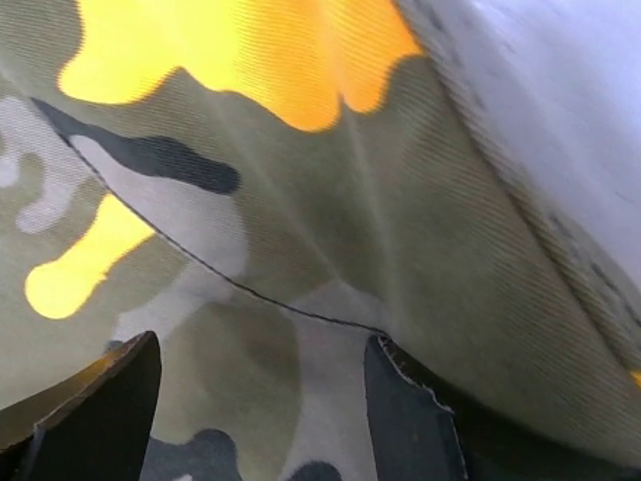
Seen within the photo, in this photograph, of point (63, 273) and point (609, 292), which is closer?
point (609, 292)

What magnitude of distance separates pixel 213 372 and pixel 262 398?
17 millimetres

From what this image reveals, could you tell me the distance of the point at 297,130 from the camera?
12.6cm

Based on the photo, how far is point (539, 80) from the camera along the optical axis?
11.2cm

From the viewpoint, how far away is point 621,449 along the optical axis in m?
0.11

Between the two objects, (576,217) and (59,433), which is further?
(576,217)

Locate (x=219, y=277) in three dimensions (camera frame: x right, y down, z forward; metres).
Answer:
(-0.028, 0.010, 0.154)

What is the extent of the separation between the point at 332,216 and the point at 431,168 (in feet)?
0.09

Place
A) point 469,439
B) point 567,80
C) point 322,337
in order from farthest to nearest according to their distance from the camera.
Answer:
point 322,337 → point 567,80 → point 469,439

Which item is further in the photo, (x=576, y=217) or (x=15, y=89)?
(x=15, y=89)

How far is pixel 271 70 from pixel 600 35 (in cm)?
6.2

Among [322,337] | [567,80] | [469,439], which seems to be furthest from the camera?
[322,337]

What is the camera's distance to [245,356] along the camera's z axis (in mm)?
160

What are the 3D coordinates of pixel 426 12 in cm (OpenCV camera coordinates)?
(2.0, -4.3, 11.3)

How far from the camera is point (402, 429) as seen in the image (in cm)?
10.6

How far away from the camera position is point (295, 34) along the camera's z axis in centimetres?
11.8

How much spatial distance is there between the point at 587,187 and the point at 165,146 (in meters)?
0.10

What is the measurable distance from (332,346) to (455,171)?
0.06 m

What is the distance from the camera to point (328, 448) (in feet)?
0.52

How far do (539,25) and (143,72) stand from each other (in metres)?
0.09

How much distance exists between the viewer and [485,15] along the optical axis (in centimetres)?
11.2

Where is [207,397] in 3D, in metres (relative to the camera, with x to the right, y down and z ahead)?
(-0.034, 0.048, 0.168)

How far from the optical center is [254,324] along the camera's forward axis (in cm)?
15.5
